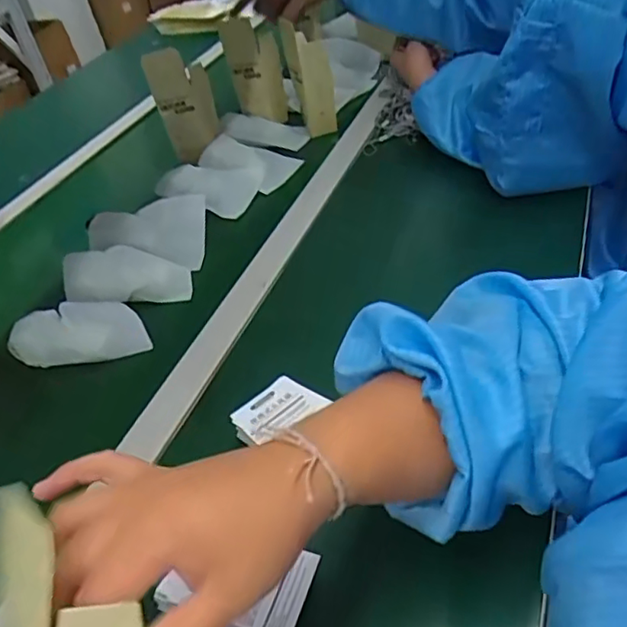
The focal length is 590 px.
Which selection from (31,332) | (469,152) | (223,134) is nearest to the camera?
(31,332)

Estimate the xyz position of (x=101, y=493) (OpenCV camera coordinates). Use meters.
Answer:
(-0.096, 0.082, 0.266)

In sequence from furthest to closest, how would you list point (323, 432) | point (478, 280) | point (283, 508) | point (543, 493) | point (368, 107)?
point (368, 107), point (478, 280), point (543, 493), point (323, 432), point (283, 508)

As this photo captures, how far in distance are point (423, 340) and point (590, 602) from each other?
13.6cm

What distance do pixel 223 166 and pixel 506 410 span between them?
601 millimetres

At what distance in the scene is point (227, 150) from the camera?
811 mm

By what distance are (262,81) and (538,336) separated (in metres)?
0.69

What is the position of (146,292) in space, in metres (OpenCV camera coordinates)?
(-0.181, -0.023, 0.638)

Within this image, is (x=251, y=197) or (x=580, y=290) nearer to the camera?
(x=580, y=290)

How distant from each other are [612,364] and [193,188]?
0.58 m

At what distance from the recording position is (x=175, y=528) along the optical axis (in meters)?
0.24

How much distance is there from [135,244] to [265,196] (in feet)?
0.62

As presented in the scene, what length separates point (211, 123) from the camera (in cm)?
83.5

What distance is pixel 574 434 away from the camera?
0.31 metres

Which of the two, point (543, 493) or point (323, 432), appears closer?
point (323, 432)

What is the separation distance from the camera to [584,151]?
1.985ft

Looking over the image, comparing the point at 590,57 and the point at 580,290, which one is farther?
the point at 590,57

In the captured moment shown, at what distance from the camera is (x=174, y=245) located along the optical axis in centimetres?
67.0

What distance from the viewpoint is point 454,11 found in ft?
2.72

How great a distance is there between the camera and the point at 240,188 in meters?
0.77

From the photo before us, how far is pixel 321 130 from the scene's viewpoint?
0.89m

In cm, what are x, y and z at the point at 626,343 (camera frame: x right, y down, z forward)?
(15.3, 1.5, 28.7)

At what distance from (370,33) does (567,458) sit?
33.79 inches
